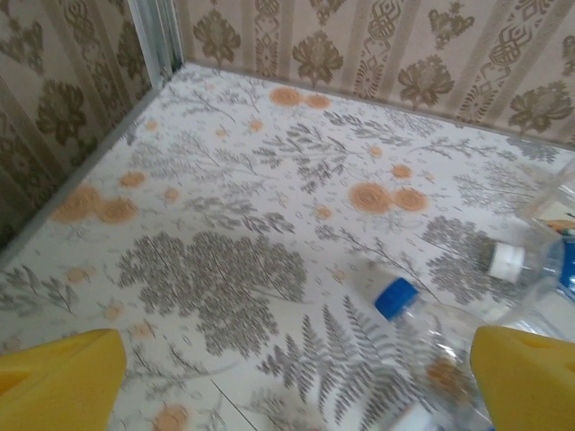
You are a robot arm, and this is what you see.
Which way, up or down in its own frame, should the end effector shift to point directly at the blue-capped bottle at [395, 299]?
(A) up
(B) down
B
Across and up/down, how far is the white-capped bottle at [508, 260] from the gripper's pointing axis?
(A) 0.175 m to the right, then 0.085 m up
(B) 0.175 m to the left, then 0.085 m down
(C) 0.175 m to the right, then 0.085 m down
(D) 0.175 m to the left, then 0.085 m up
C
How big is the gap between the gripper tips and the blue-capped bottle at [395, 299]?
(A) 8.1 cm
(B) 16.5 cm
B
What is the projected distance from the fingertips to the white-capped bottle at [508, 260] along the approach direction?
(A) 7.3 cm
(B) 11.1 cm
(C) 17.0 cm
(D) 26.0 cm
C
